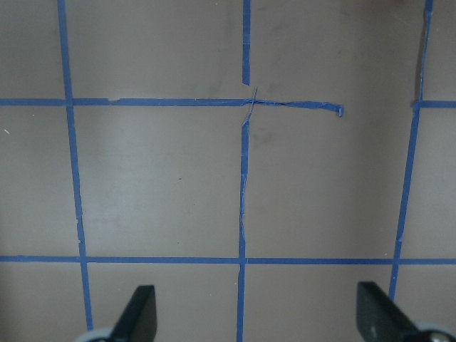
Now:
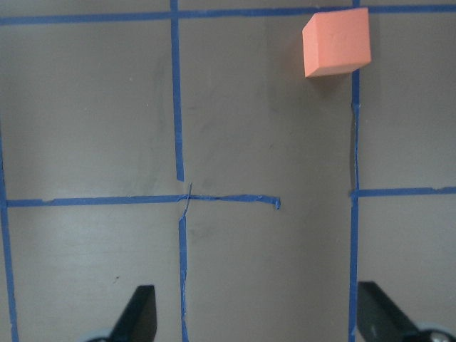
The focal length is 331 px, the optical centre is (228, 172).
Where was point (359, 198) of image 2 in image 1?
[421, 109]
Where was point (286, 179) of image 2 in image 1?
[351, 87]
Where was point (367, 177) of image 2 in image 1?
[431, 87]
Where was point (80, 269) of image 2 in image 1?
[144, 170]
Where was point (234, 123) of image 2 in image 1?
[304, 26]
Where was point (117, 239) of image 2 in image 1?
[181, 141]
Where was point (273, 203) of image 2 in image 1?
[337, 111]
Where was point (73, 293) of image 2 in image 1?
[137, 192]
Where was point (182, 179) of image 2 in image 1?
[247, 83]
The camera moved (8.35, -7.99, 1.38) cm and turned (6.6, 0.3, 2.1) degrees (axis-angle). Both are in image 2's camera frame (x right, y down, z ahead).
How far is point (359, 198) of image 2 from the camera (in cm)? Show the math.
In image 1: (421, 109)
Lens distortion: small
Without the rotation = (421, 109) rotated by (-6.6, -0.3, -2.1) degrees = (414, 141)
Parallax in y = 141 - 198 = -57 px
Pixels from centre = 141 - 172 = -31 px
Depth = (focal length · move down - pixels from centre · move ahead) / parallax = (331 · (-7.99) - (-31) · 1.38) / (-57) = (-2644.69 - (-42.78)) / (-57) = -2601.91 / (-57) = 45.6 cm
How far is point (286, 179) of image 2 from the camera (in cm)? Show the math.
In image 1: (351, 87)
Lens distortion: small
Without the rotation = (351, 87) rotated by (-6.6, -0.3, -2.1) degrees = (344, 122)
Parallax in x = 344 - 286 = 58 px
Pixels from centre = 344 - 228 = 116 px
Depth = (focal length · move right - pixels from centre · move ahead) / parallax = (331 · 8.35 - 116 · 1.38) / 58 = (2763.85 - 160.08) / 58 = 2603.77 / 58 = 44.9 cm
